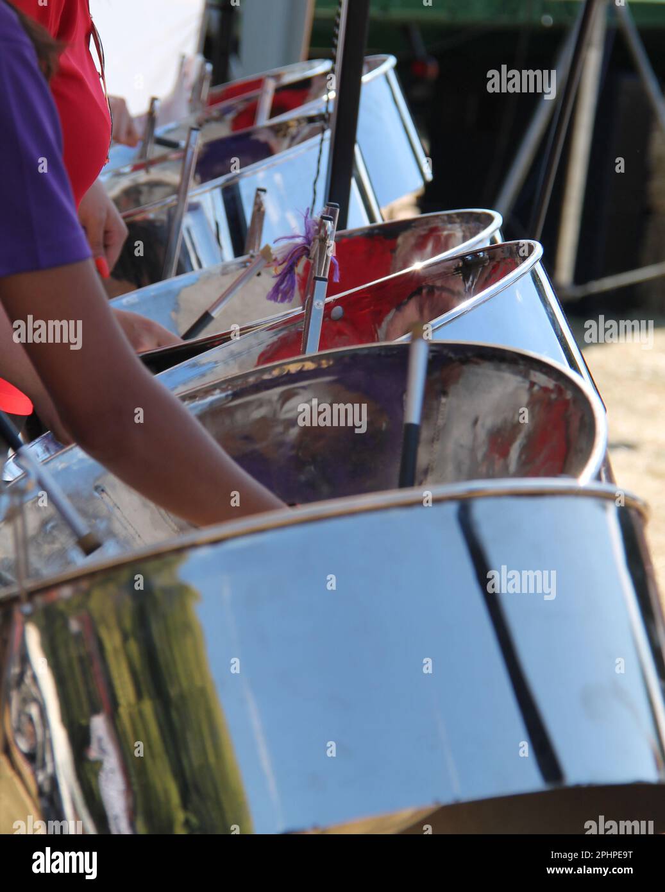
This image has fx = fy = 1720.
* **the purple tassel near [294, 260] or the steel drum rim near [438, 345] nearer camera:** The steel drum rim
